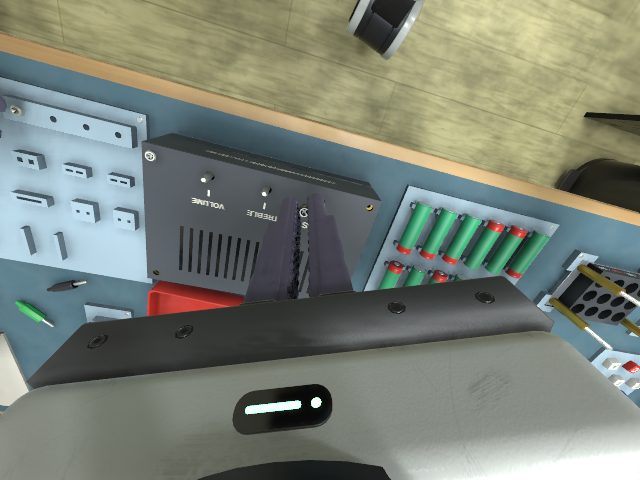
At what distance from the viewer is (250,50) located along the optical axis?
0.894m

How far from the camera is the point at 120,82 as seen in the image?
25.1cm

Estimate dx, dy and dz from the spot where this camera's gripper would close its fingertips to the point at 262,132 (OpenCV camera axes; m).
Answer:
(-0.047, -0.088, 0.069)

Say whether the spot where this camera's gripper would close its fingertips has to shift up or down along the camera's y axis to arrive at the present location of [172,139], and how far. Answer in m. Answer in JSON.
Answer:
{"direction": "up", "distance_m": 0.069}

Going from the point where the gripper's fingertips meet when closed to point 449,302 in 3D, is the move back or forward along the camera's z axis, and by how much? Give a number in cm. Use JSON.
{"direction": "back", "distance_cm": 13.5}

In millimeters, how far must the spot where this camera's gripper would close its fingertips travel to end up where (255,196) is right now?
60

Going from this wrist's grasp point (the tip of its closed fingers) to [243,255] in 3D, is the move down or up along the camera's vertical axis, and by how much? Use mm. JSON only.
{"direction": "down", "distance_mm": 39}

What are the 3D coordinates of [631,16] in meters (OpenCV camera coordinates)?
(1.044, -0.749, 0.891)

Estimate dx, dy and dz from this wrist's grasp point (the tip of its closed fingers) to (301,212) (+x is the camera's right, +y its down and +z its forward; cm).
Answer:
(-0.2, 0.2, -0.1)

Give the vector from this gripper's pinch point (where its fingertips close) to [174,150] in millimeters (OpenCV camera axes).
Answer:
(-108, -50, 13)

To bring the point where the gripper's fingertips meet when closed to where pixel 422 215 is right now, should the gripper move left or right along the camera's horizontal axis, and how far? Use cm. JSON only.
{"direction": "right", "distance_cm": 12.9}

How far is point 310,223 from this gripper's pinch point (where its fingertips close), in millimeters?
55

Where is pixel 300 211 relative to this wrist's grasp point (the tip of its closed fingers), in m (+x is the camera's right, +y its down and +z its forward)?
(-0.003, 0.002, -0.002)

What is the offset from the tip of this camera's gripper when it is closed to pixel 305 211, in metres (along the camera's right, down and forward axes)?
(0.001, 0.001, 0.001)

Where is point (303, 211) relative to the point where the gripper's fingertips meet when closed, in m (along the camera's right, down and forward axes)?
(-0.001, 0.001, 0.001)

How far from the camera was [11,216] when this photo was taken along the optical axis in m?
0.302

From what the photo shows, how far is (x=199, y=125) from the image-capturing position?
0.270m
